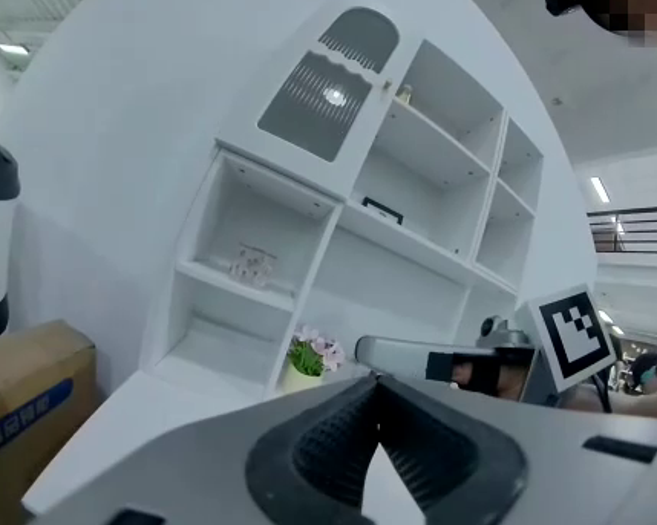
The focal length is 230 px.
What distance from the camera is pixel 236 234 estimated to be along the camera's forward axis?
0.68 m

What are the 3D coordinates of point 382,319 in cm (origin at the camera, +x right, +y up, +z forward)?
(18.8, -20.5, 79.5)

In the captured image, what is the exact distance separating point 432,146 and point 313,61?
0.41 meters

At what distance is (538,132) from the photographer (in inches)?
38.03

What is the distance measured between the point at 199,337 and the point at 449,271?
2.709 feet

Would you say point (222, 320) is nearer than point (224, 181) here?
No

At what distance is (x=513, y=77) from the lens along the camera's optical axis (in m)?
0.91

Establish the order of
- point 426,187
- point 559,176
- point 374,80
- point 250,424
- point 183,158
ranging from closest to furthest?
1. point 250,424
2. point 374,80
3. point 183,158
4. point 426,187
5. point 559,176

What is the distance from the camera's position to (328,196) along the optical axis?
491 mm

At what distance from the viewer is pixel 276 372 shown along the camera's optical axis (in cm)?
48.6

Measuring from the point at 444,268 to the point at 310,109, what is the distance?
2.051 ft

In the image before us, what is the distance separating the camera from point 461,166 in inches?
24.58

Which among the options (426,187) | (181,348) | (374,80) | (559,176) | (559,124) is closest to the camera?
(374,80)

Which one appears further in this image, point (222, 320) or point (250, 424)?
point (222, 320)

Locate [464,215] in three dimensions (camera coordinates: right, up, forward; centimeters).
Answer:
(43.4, 15.5, 64.9)

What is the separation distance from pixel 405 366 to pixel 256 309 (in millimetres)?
617

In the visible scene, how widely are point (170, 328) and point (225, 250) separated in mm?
266

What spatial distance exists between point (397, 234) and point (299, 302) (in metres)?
0.29

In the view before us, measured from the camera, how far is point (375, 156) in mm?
747

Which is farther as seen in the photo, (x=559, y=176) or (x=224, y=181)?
(x=559, y=176)

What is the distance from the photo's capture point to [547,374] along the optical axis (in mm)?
96

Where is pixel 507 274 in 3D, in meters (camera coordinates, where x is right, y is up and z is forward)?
(0.653, -0.049, 0.691)

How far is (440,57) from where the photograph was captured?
0.54 metres
